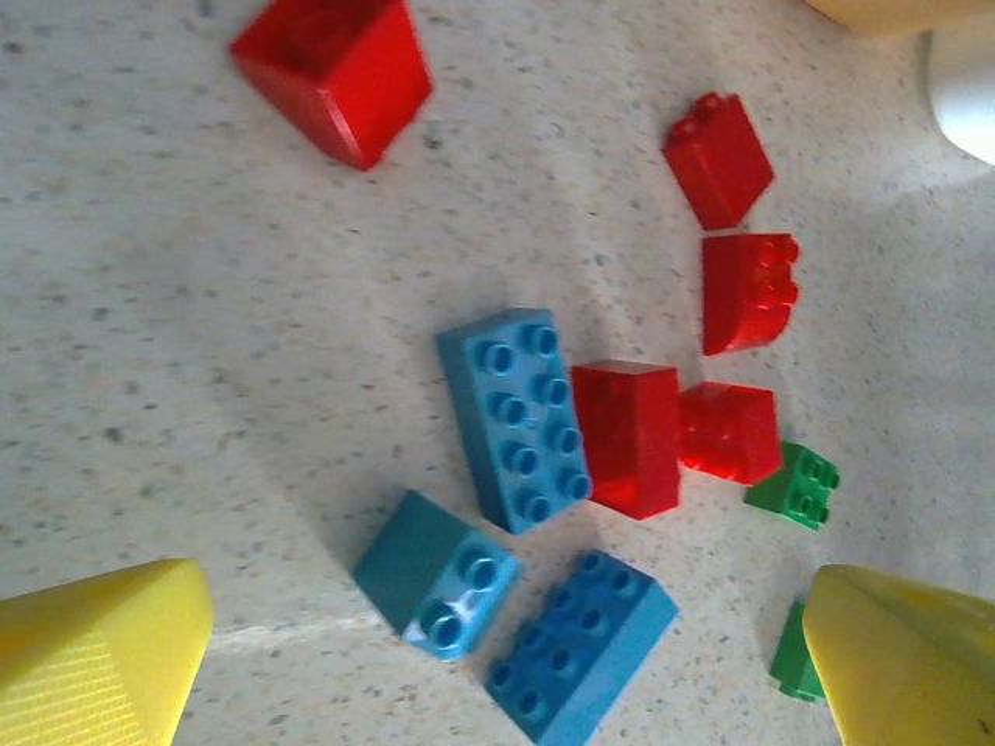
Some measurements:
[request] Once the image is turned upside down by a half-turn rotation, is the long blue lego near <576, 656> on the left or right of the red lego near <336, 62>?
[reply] left
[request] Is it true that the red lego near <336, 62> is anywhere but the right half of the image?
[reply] yes
